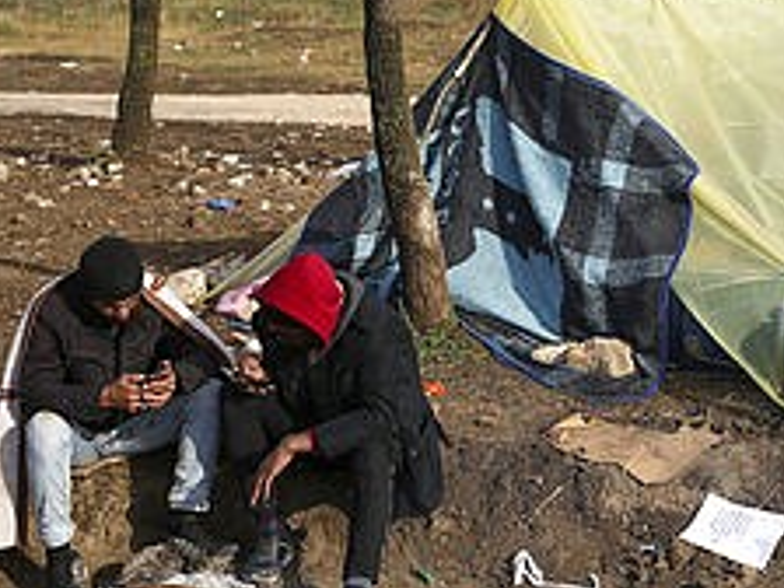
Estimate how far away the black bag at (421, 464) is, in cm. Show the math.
Edge pixels: (429, 396), (421, 516)
Physical span: about 35.0 cm
Apparent span = sqrt((429 - 421)^2 + (516 - 396)^2) = 120 px
Focal length: about 1840 px
Depth = focal length * physical span / apparent span = 1840 * 35.0 / 120 = 536.7 cm
